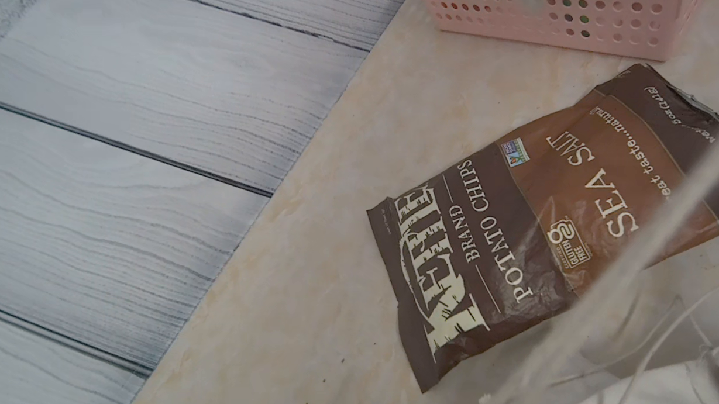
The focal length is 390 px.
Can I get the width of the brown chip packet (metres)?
0.12 m
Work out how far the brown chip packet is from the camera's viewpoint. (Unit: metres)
0.27 m
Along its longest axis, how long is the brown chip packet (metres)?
0.25 m
